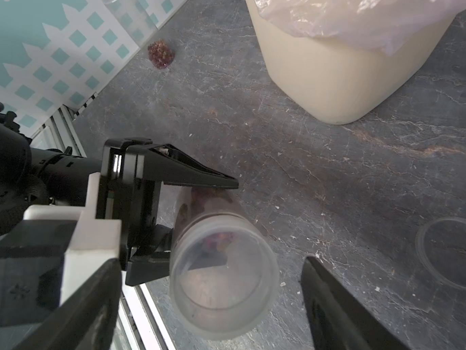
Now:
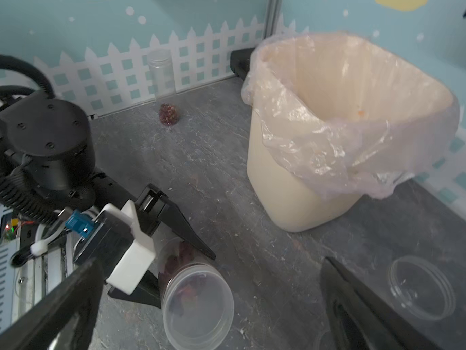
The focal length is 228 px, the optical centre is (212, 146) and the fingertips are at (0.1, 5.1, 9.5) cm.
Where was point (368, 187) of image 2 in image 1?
out of view
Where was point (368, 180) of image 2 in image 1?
out of view
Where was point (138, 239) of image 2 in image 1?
[76, 243]
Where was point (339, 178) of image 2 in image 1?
out of view
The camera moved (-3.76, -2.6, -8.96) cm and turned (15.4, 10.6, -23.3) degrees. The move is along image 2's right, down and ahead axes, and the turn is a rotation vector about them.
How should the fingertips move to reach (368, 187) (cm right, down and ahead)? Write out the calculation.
Match in image 1: out of view, so can't triangulate
Estimated depth ≈ 26.5 cm
Right of the camera ≈ 18.2 cm
Down from the camera ≈ 4.5 cm
From the fingertips = (right, down, depth) - fingertips = (18.2, 4.5, 26.5) - (0.1, 5.1, 9.5) = (18.1, -0.6, 17.0) cm
Would closing now pinch that exact spot? no
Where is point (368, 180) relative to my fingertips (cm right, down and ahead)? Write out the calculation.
Match in image 1: out of view, so can't triangulate
Estimated depth ≈ 25.6 cm
Right of the camera ≈ 17.5 cm
Down from the camera ≈ 3.5 cm
From the fingertips = (right, down, depth) - fingertips = (17.5, 3.5, 25.6) - (0.1, 5.1, 9.5) = (17.4, -1.6, 16.1) cm
Would closing now pinch that exact spot? no
